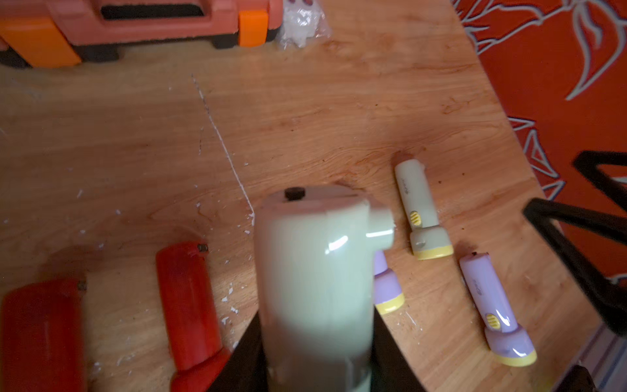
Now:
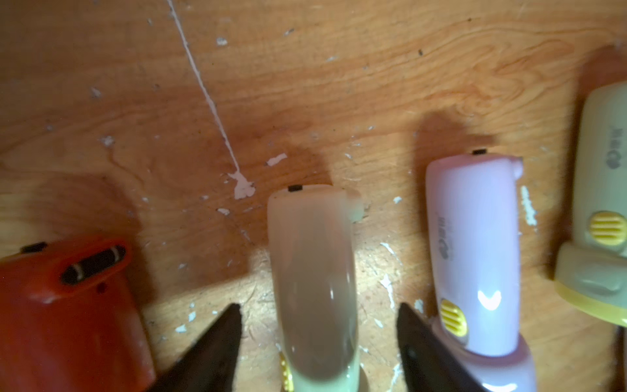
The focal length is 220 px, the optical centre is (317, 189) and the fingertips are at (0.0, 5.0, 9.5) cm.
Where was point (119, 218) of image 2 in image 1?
[199, 239]
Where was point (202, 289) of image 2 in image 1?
[236, 274]
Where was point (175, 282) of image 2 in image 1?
[223, 271]
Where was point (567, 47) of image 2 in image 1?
[382, 153]
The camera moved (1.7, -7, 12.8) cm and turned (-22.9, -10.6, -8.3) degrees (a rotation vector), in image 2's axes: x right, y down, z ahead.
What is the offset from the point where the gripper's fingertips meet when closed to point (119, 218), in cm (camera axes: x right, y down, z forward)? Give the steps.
Same point in image 1: (199, 239)
Lens distortion: small
Corrected for the turn = (199, 239) rotated by (22.9, 10.6, 8.3) degrees = (248, 136)
Shift in x = 248 - 119 = 129 px
Pixels from centre = 248 - 317 = -69 px
Depth = (focal length × move right - pixels from centre × move ahead) / shift = (220 × 1.7 - (-69) × 12.8) / 129 = (374 - (-883.2)) / 129 = 1257.2 / 129 = 9.7 cm
Right of the camera = (x - centre x) × depth / focal length = (119 - 317) × 9.7 / 220 = -8.7 cm
Down from the camera = (y - centre y) × depth / focal length = (218 - 189) × 9.7 / 220 = 1.3 cm
Offset = (right, down, depth) - fingertips = (-8.7, 1.3, 9.7) - (0.0, 5.0, 9.5) = (-8.7, -3.7, 0.2) cm
Between the fingers? no
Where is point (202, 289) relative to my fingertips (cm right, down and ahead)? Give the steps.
Same point in image 1: (236, 274)
Lens distortion: small
Corrected for the turn = (236, 274) rotated by (22.9, 10.6, 8.3) degrees = (279, 172)
Shift in y = 172 - 289 = -117 px
Pixels from centre = 172 - 189 = -17 px
Depth = (focal length × move down - pixels from centre × move ahead) / shift = (220 × (-7) - (-17) × 12.8) / (-117) = (-1540 - (-217.6)) / (-117) = -1322.4 / (-117) = 11.3 cm
Right of the camera ≈ -5.9 cm
Down from the camera ≈ 4.8 cm
Offset = (right, down, depth) - fingertips = (-5.9, 4.8, 11.3) - (0.0, 5.0, 9.5) = (-5.9, -0.2, 1.8) cm
Between the fingers? no
